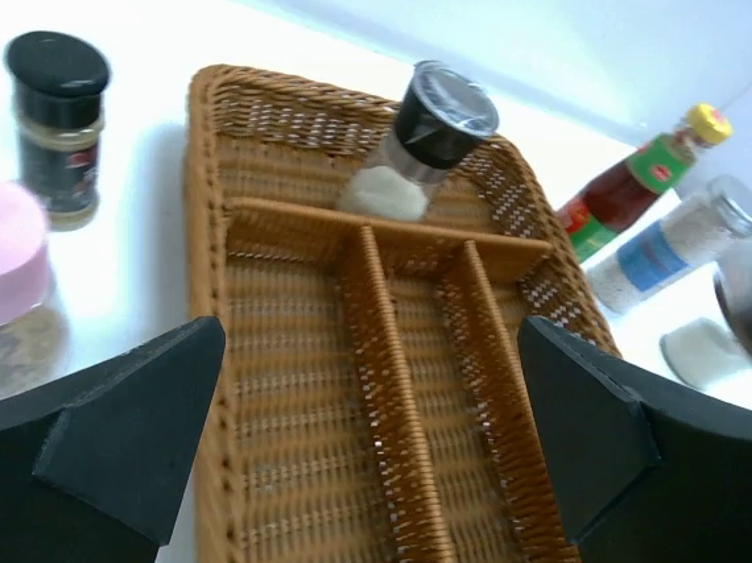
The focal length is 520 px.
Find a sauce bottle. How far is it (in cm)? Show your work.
Position in the image: (615, 198)
Opposite edges: (629, 157), (658, 196)
Apparent size = √((658 - 629)² + (196 - 157)²) = 49 px
Real size ≈ 3.8 cm
Depth = focal length × real size / apparent size = 520 × 3.8 / 49 = 40.3 cm
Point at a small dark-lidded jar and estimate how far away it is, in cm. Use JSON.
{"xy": [61, 75], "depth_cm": 22.3}
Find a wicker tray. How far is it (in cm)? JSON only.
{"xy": [370, 451], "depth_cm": 29.9}
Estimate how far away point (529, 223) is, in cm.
43.8
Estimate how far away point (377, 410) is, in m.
0.297
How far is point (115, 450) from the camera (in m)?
0.091
